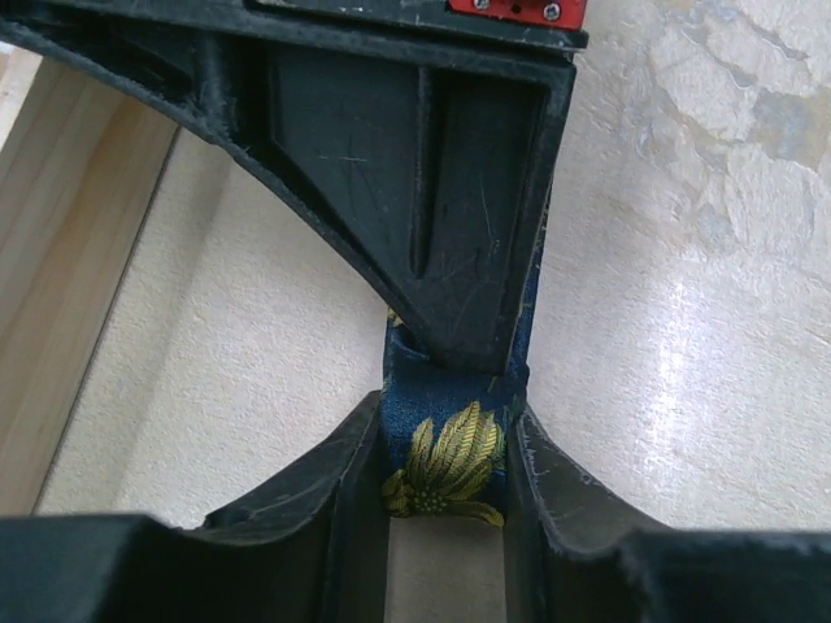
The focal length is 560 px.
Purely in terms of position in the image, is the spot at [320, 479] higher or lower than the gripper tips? lower
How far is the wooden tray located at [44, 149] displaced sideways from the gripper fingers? 9 cm left
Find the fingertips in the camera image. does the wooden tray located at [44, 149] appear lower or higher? higher
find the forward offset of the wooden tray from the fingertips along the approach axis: 3 cm
